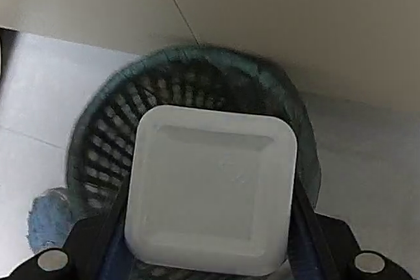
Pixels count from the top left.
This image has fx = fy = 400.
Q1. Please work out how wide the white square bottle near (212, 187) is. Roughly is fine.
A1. 4 cm.

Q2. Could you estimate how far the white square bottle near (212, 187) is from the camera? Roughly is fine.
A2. 9 cm.

